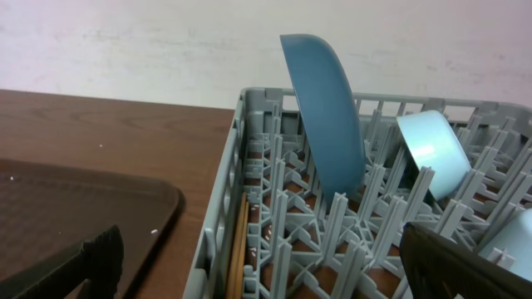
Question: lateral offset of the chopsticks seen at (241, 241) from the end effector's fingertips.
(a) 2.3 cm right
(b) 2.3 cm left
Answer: (b) 2.3 cm left

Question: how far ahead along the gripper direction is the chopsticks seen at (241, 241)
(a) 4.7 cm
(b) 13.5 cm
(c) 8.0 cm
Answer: (b) 13.5 cm

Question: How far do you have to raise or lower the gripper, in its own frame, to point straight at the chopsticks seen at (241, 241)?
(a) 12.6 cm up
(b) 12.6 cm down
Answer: (b) 12.6 cm down

